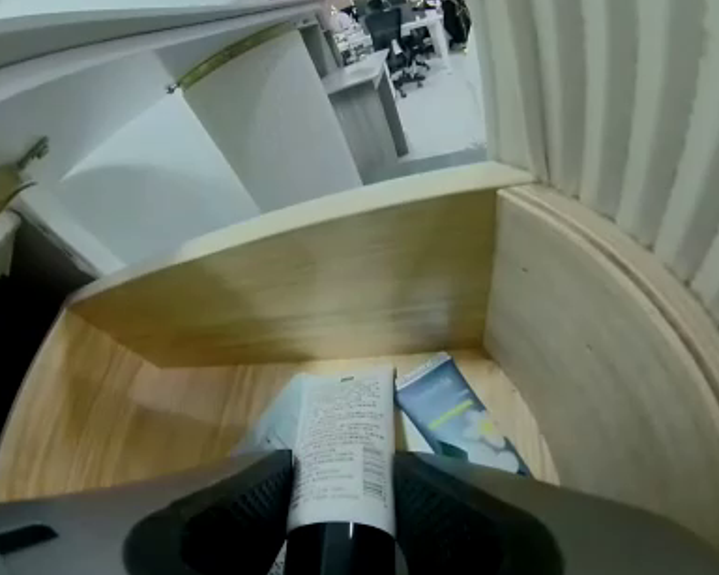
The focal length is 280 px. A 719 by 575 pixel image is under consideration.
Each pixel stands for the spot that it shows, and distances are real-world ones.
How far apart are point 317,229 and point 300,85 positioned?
23.99 inches

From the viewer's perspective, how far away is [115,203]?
543 mm

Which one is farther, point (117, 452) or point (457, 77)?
point (457, 77)

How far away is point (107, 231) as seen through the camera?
20.74 inches

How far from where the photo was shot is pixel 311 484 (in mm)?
85

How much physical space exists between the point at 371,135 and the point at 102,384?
59.12 inches

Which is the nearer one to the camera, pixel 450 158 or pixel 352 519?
pixel 352 519

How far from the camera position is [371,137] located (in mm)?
1382

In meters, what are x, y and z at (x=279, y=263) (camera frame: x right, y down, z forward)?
(-0.030, -0.009, 0.105)

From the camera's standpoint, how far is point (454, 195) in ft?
0.26

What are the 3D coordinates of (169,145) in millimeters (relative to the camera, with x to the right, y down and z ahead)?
(-525, -412, 666)

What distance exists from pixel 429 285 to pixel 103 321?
206 mm

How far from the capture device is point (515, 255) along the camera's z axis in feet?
0.26

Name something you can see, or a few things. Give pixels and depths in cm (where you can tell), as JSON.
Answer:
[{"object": "open drawer", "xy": [293, 291], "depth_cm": 11.6}, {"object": "blue-and-white sachet", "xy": [461, 411]}, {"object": "white makeup tube", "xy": [343, 457]}]

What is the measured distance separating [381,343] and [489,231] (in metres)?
0.08

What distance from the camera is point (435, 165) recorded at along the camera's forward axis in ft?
4.35

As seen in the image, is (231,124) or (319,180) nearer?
(231,124)

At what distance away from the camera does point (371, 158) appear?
4.799 feet
